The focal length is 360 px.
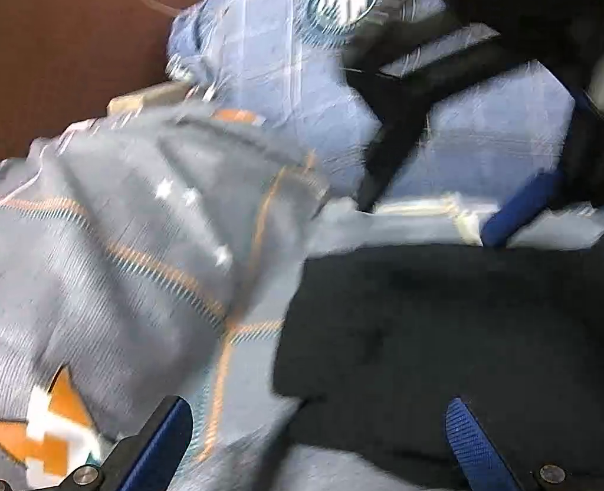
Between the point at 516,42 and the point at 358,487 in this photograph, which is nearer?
the point at 516,42

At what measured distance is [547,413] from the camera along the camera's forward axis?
12.0 centimetres

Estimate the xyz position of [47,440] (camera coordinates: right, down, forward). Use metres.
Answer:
(-0.116, 0.080, 0.115)

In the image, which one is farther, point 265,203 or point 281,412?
point 265,203

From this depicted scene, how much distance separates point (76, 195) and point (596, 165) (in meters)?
0.306

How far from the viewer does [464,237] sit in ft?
1.050

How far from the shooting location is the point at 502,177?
390 mm

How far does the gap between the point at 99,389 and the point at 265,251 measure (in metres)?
0.183

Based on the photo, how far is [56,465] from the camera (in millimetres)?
110

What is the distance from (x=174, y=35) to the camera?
22.06 inches

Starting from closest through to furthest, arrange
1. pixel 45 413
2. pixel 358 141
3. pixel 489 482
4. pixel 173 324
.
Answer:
pixel 489 482, pixel 45 413, pixel 173 324, pixel 358 141

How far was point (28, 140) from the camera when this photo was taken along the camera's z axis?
368mm

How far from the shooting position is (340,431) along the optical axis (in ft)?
0.482

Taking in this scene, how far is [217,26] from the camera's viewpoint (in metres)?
0.491

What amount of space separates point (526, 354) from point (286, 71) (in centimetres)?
43.9

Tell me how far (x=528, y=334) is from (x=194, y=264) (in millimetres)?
211

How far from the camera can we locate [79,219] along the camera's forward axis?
8.14 inches

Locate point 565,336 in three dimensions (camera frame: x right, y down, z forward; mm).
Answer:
(142, 43, 154)

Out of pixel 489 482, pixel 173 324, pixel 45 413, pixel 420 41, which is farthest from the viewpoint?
pixel 173 324

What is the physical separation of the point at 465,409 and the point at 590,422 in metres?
0.085

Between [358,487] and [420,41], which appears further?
[358,487]

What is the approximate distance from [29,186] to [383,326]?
0.951 feet

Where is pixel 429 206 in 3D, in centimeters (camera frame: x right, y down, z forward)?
(14.6, -4.8, 40.3)
